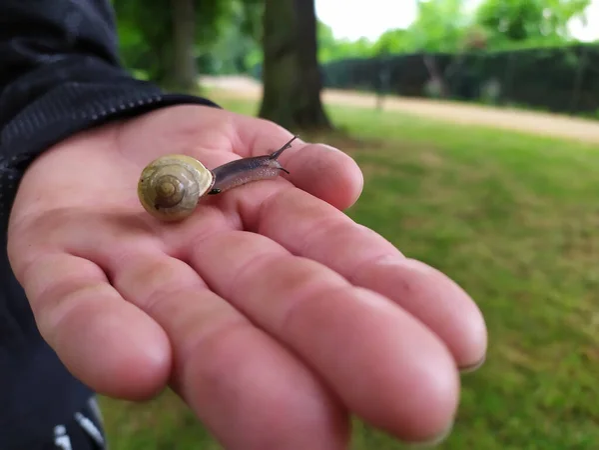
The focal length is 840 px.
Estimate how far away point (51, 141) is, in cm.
22.4
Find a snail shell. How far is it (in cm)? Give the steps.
Pixel: (174, 186)
Edge pixels: (140, 201), (210, 170)
Span in pixels = sqrt((210 - 140)^2 + (201 - 170)^2) = 77 px
Real span ≈ 1.9 cm
Depth = focal length * real span / span in pixels = 840 * 1.9 / 77 = 20.7 cm
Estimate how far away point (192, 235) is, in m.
0.196
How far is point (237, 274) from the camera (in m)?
0.170
